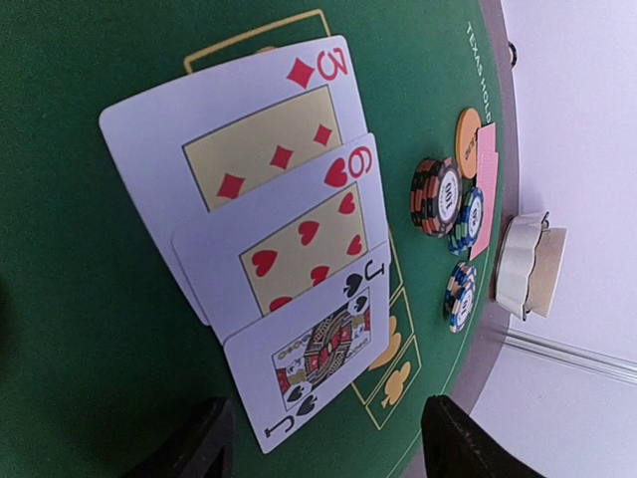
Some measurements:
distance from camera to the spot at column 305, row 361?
around 4.9 inches
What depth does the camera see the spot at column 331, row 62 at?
around 4.1 inches
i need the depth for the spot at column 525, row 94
around 13.6 inches
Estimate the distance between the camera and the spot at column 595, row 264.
around 16.1 inches
